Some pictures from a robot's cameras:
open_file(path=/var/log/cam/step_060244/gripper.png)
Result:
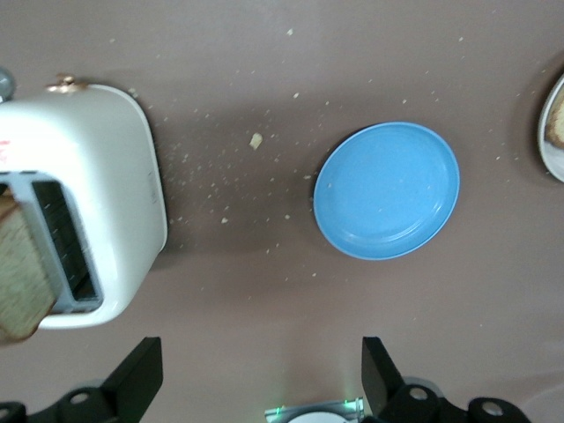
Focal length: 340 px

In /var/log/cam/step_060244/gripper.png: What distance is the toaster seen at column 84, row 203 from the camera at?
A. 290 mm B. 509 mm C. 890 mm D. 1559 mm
A.
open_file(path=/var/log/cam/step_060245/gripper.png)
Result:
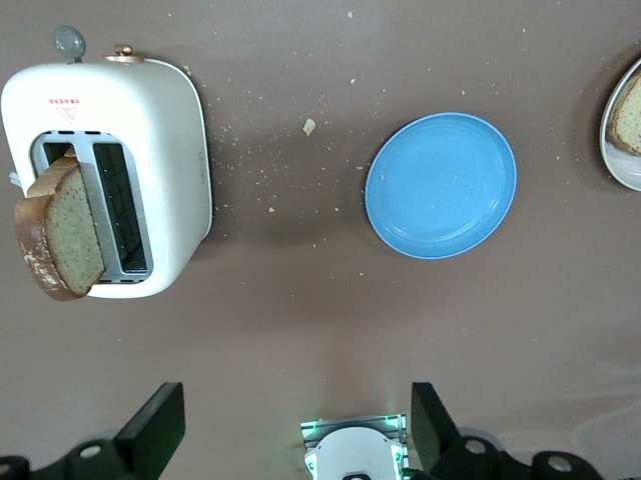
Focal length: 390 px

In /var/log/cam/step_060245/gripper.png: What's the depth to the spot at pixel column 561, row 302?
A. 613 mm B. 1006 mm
A.
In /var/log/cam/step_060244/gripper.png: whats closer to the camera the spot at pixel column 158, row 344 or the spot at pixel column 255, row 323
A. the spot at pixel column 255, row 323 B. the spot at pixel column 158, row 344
B.
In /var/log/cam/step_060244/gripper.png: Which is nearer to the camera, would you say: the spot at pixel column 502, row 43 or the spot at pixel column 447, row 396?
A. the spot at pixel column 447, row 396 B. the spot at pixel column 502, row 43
B.
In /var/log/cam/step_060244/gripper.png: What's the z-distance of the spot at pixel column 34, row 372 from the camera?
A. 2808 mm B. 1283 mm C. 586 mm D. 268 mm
C.
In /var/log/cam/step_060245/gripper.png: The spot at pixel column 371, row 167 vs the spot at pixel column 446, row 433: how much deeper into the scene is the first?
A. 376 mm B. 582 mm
A.
